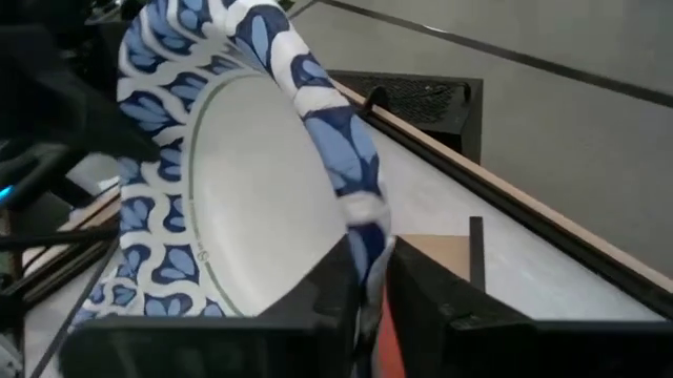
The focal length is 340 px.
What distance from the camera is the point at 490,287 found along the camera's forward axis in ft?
1.425

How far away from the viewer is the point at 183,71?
6.58 inches

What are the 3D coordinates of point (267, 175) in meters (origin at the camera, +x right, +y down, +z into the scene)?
(-0.037, -0.008, 0.177)

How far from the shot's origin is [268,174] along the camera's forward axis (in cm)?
17.6

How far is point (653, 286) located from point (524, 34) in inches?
97.98

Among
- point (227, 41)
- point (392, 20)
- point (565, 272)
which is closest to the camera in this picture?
point (227, 41)

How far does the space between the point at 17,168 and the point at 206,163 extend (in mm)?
1037

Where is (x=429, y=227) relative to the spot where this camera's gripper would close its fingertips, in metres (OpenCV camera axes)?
(0.125, 0.036, 0.399)

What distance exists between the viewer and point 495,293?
0.428 meters

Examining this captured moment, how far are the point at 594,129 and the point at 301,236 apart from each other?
6.940ft

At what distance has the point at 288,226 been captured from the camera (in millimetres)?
172

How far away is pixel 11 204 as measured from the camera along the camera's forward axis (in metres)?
0.839

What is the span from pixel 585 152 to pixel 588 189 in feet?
0.772

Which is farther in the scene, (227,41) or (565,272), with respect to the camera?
(565,272)

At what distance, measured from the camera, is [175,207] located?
20.6 cm

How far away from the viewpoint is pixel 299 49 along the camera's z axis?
9.6cm

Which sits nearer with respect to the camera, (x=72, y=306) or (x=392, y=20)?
(x=72, y=306)

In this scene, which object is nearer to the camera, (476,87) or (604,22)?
(476,87)

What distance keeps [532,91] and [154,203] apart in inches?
91.21

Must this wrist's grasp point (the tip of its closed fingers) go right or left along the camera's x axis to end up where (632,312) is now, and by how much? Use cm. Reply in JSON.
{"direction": "right", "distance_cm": 31.6}

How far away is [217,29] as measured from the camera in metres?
0.125

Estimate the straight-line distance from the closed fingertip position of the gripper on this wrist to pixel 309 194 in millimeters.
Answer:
58

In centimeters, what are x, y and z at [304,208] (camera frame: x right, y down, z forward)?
(-1.6, 0.8, 16.3)

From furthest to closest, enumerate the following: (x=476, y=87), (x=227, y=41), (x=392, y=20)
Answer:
(x=392, y=20) → (x=476, y=87) → (x=227, y=41)

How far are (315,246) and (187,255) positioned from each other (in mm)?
95

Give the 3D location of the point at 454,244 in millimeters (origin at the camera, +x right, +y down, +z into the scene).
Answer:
(109, 50, 320)

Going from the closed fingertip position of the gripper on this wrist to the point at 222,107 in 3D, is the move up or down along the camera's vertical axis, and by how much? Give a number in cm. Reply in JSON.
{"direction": "up", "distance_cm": 6.2}
